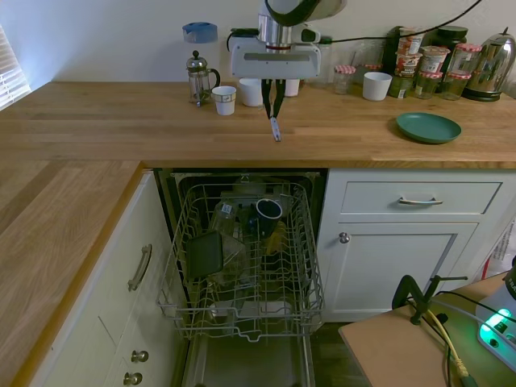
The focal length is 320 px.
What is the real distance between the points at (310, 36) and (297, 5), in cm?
16.6
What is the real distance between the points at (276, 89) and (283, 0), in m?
0.241
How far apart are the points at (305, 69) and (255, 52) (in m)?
0.118
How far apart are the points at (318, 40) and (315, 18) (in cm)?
10.4
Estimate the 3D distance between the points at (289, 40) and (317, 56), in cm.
7.8
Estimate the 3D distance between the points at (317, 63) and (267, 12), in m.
0.152
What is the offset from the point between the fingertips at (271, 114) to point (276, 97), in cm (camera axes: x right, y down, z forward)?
1.2, -3.3, -3.6
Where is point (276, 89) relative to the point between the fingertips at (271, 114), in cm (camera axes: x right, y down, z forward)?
1.1, -4.8, -4.7
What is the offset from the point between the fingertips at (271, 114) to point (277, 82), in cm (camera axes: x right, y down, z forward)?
1.2, -6.0, -5.6
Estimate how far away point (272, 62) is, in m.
0.697
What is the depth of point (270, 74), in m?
0.711
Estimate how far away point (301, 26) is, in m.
0.649
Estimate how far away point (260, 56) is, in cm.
68.9
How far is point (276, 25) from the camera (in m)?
0.633
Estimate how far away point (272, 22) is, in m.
0.632
